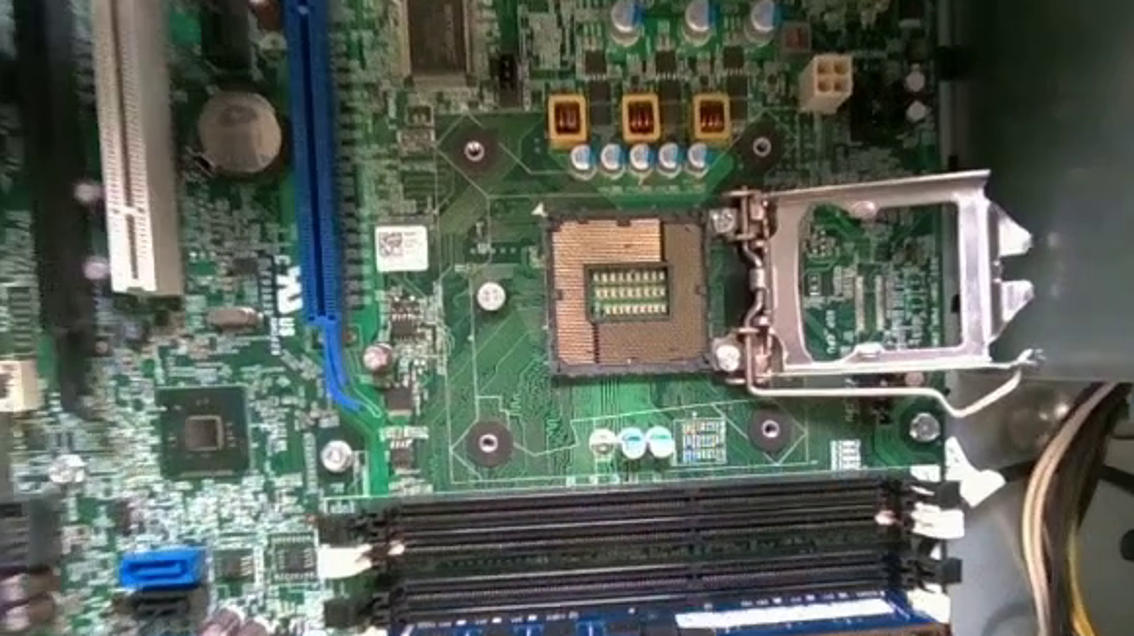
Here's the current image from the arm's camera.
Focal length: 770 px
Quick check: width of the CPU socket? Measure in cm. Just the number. 4.0
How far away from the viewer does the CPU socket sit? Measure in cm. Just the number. 20.1
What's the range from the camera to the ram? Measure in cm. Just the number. 19.1
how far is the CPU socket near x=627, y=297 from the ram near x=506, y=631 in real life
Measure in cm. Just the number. 9.0
